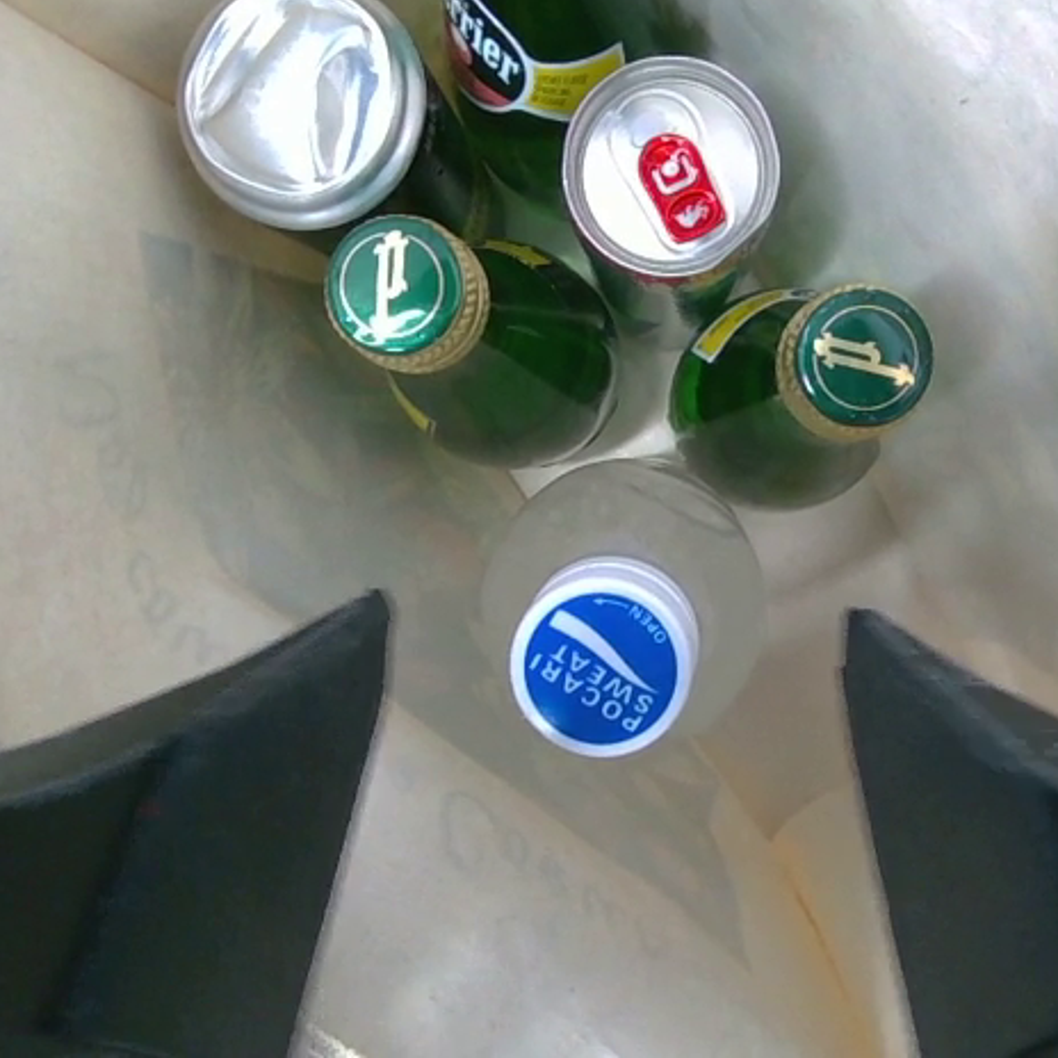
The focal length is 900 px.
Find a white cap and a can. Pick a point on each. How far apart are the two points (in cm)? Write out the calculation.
White cap: at (603, 648), depth ≈ 14.0 cm
Can: at (669, 167), depth ≈ 21.0 cm
Gap across the image ≈ 10.3 cm
Depth gap = 21.0 - 14.0 = 7.0 cm
Total distance = sqrt(gap across the image^2 + depth gap^2) = sqrt(10.3^2 + 7.0^2) = 12.5 cm
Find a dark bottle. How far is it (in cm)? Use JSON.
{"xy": [416, 295], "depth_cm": 15.8}
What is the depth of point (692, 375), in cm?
24.7
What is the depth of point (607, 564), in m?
0.145
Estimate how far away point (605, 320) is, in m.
0.276
